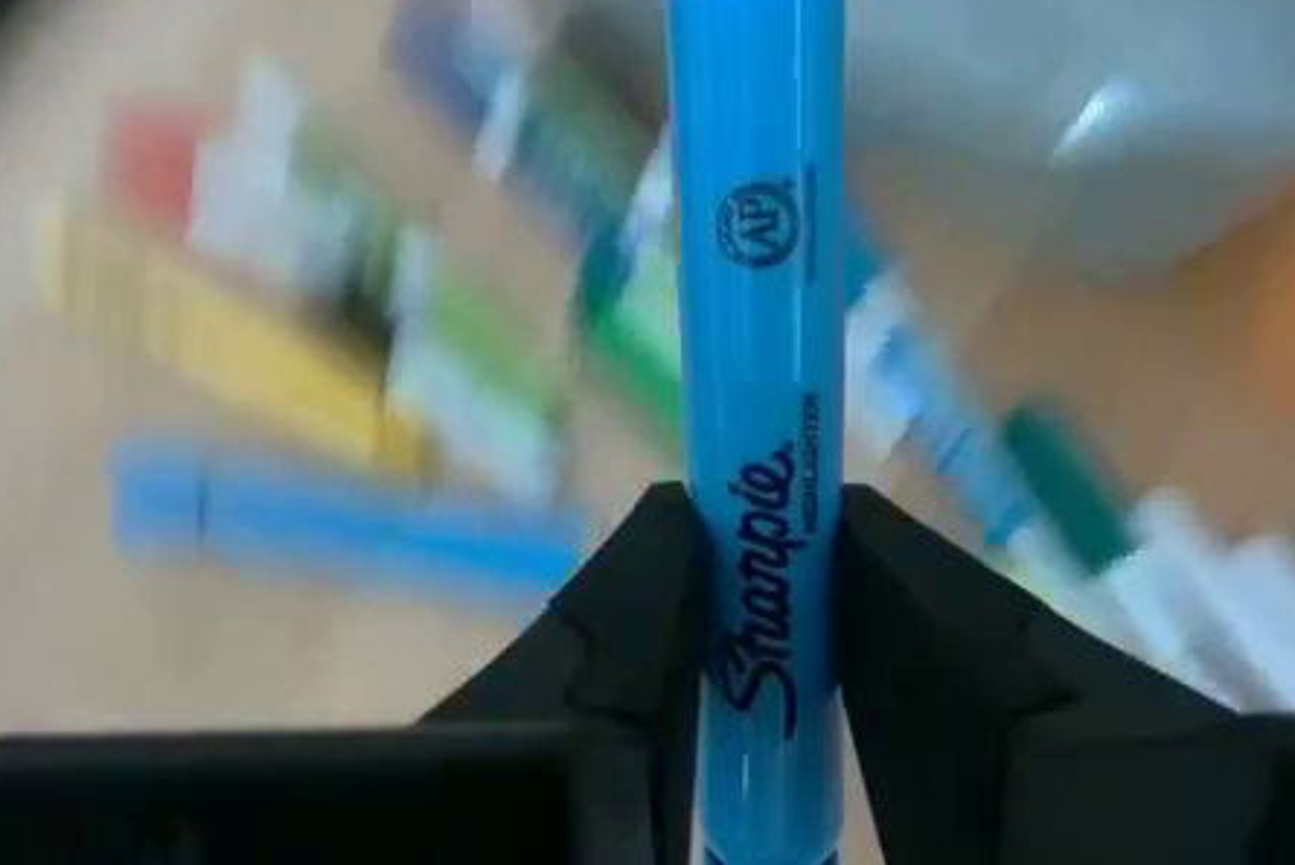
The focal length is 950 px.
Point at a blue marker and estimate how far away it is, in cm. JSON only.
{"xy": [758, 16], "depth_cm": 8.1}
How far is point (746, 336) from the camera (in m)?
0.086
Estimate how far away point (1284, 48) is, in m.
0.217
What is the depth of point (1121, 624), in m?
0.189
